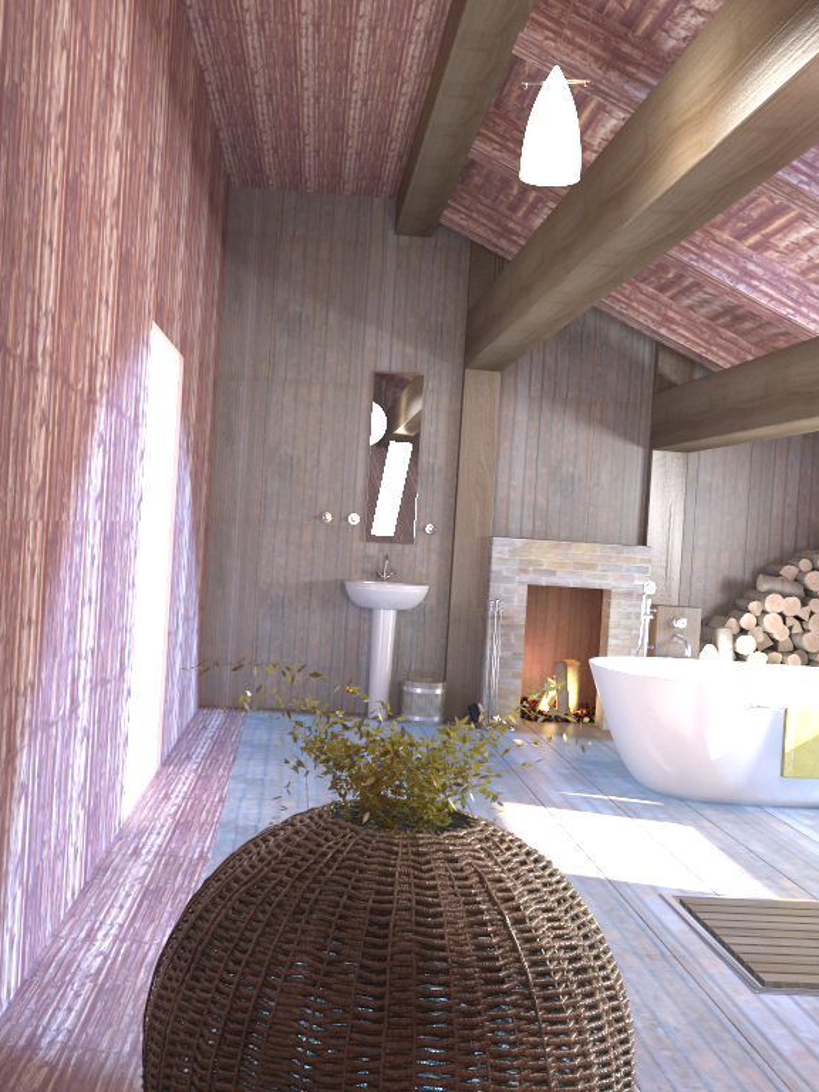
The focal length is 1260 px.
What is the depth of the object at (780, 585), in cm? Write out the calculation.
Endpoints: (756, 580), (804, 591)
Physical span ≈ 33.8 cm
Span in the image = sqrt((804 - 756)^2 + (591 - 580)^2) = 49 px
Distance from the camera = focal length * physical span / span in the image = 1260 * 33.8 / 49 = 869.1 cm
